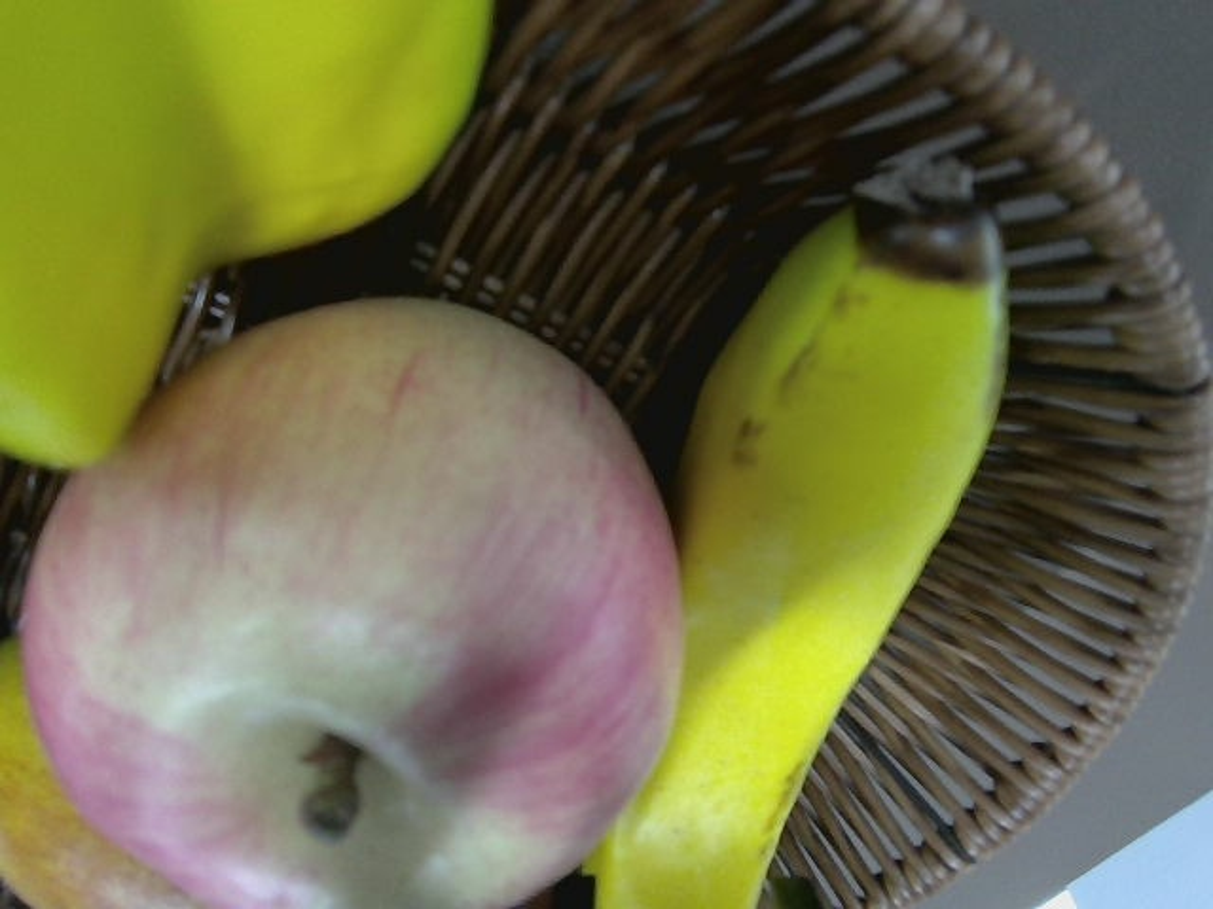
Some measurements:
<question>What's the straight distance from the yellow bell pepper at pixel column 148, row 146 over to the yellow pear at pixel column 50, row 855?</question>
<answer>105 millimeters</answer>
